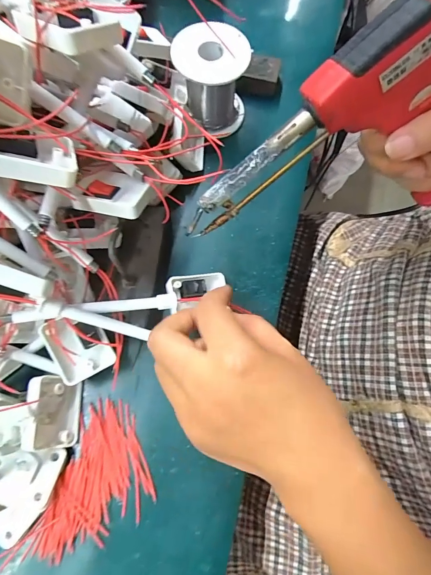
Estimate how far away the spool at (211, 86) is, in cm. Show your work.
Edge pixels: (212, 21), (212, 134)
Actual size ≈ 10.2 cm
Size in pixels = 134 − 21 = 113 px
Focal length ≈ 330 px
Distance = focal length × actual size ÷ size in pixels = 330 × 10.2 ÷ 113 = 29.8 cm
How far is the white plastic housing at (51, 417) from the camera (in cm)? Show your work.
Edge pixels: (50, 375), (50, 448)
Actual size ≈ 5.1 cm
Size in pixels = 448 − 375 = 73 px
Distance = focal length × actual size ÷ size in pixels = 330 × 5.1 ÷ 73 = 23.1 cm
